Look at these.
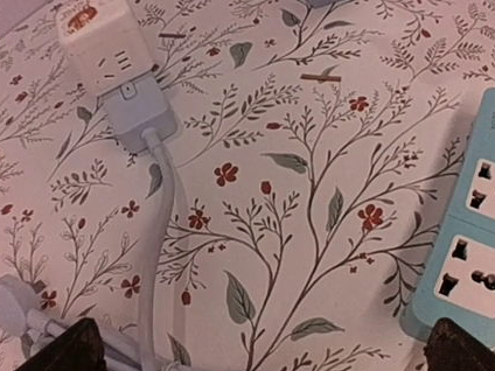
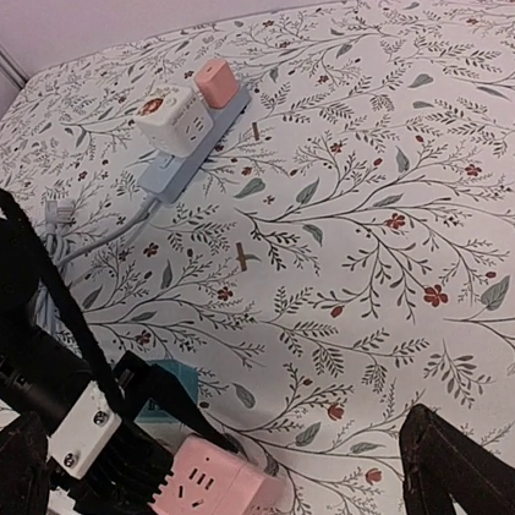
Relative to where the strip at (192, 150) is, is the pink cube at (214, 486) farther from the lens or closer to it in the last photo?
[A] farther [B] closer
B
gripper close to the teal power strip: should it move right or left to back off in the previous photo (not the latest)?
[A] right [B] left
B
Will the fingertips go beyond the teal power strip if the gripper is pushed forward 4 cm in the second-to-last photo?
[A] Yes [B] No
B
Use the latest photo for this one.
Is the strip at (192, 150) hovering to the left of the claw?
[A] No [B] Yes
B
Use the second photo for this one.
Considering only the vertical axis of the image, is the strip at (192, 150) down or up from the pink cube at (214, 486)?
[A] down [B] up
B
